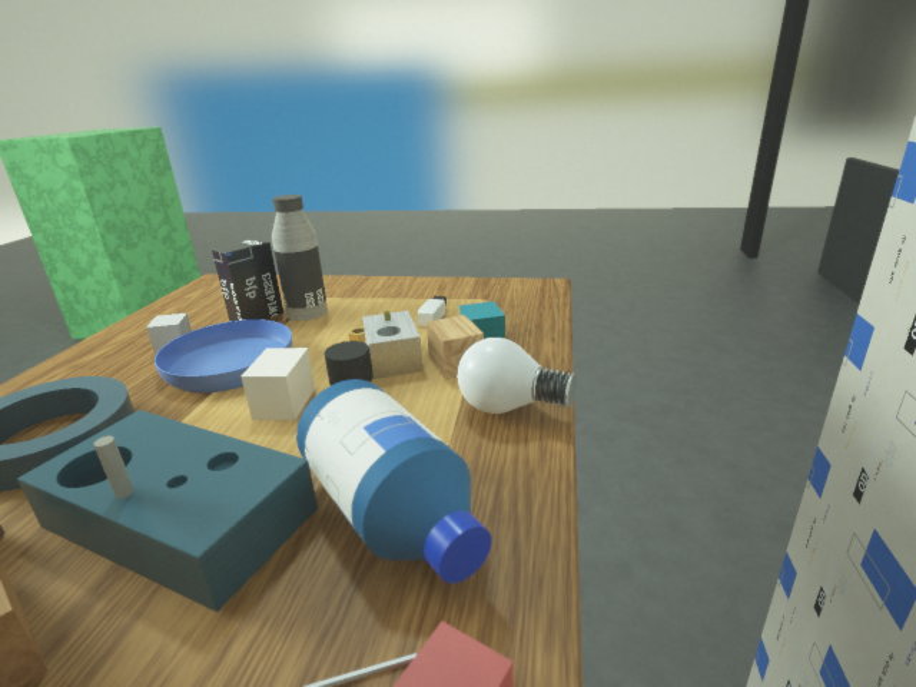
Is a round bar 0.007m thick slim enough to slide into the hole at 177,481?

Yes.

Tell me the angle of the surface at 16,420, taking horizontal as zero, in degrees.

90

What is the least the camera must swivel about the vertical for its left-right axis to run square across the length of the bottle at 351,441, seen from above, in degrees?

34

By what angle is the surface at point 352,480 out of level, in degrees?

56

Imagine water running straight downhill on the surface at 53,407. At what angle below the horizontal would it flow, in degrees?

90

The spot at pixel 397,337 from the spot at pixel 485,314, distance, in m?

0.104

